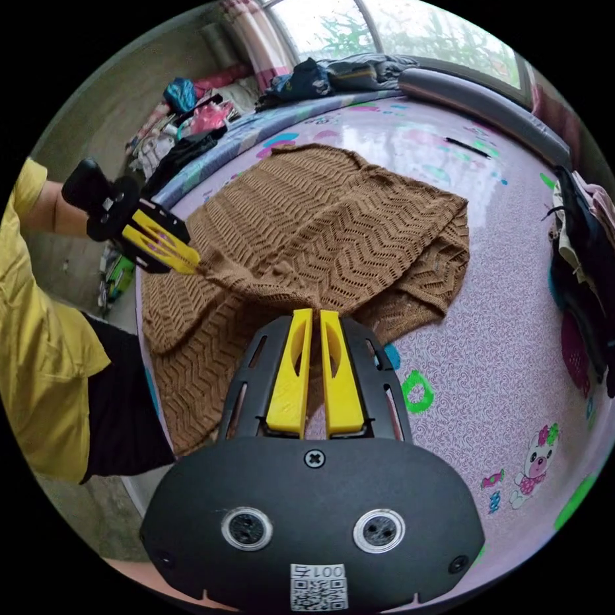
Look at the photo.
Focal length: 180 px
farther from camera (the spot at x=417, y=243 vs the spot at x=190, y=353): the spot at x=190, y=353
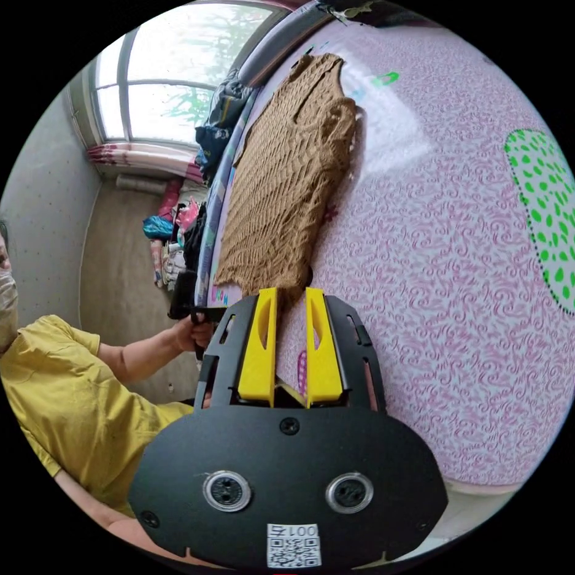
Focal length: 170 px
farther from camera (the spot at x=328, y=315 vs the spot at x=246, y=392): the spot at x=328, y=315
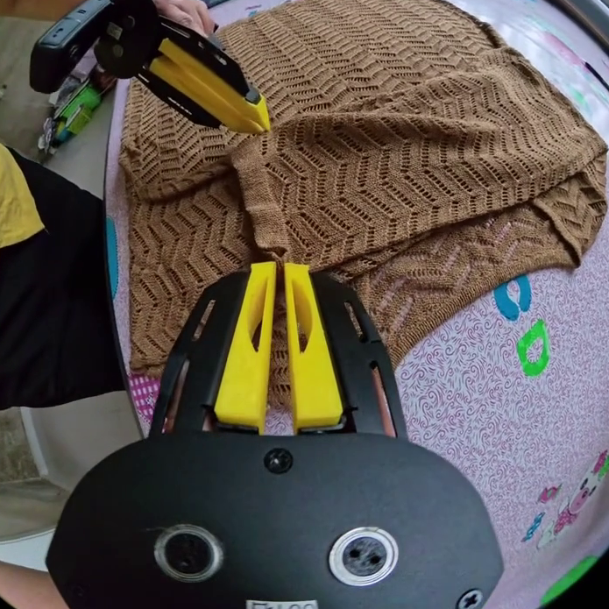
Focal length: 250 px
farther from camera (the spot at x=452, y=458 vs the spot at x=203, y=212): the spot at x=203, y=212
